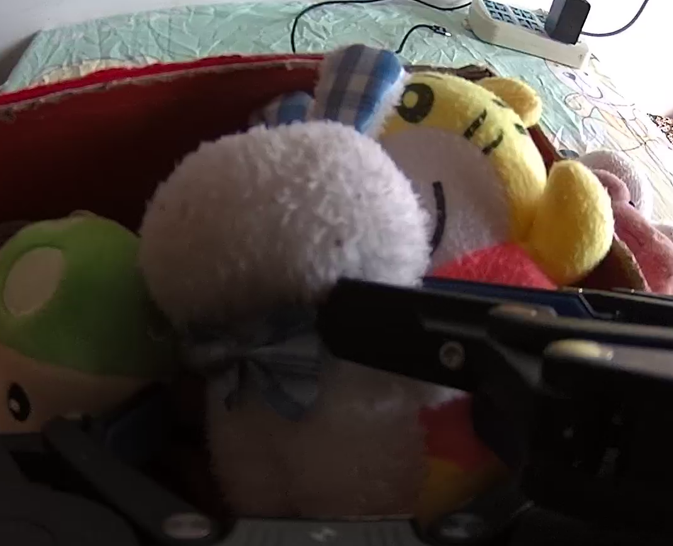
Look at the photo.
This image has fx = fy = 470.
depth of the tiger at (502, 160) 5.8 in.
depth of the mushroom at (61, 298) 4.4 in.
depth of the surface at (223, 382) 4.6 in.
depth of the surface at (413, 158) 6.1 in.
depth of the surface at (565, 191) 5.4 in.
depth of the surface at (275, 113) 6.8 in.
